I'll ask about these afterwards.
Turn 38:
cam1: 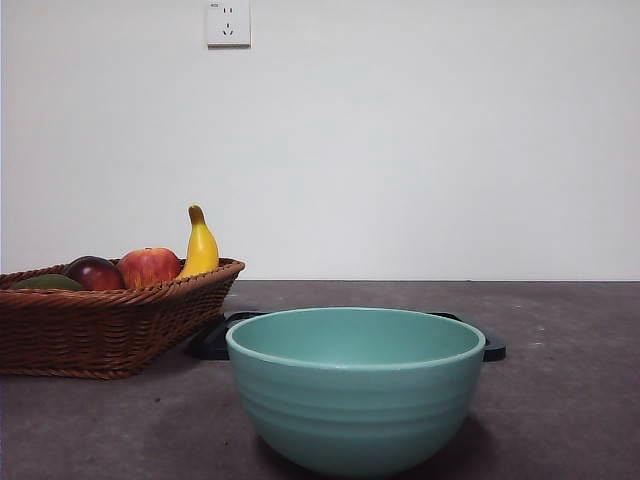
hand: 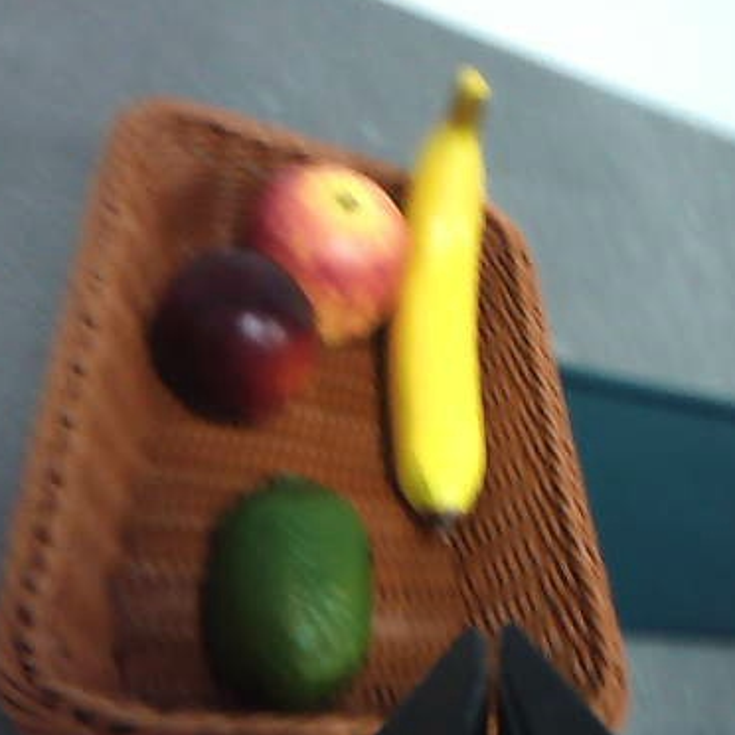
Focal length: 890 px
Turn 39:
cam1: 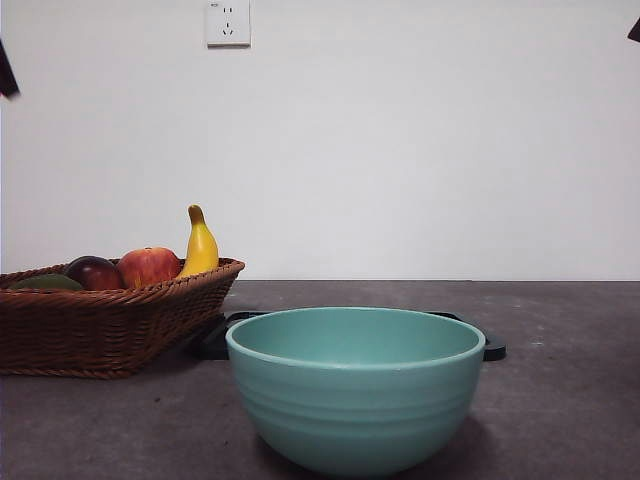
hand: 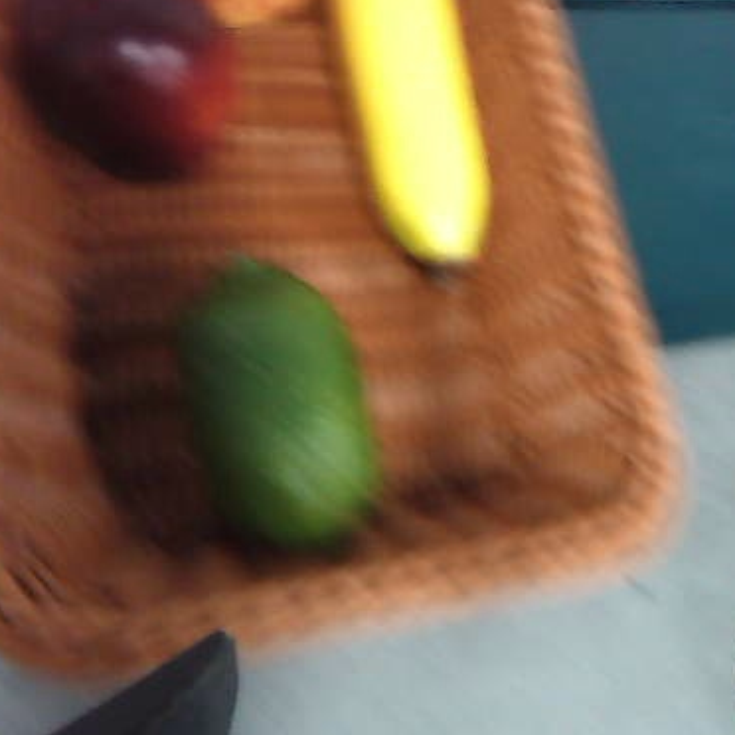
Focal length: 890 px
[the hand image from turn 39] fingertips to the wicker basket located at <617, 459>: 16.2 cm
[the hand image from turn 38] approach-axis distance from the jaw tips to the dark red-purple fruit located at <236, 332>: 21.4 cm
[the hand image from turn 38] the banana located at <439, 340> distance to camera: 38.8 cm
